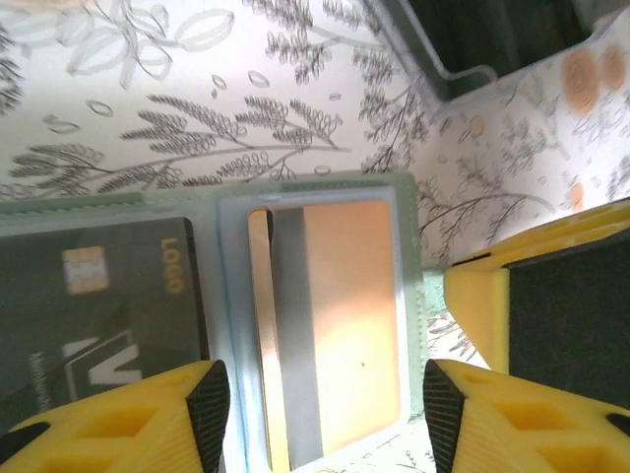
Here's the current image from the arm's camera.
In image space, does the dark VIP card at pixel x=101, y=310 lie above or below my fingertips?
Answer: above
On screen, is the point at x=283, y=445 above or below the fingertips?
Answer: below
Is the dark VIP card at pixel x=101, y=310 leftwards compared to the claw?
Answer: yes
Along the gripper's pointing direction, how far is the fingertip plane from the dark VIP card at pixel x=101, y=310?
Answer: 10 millimetres
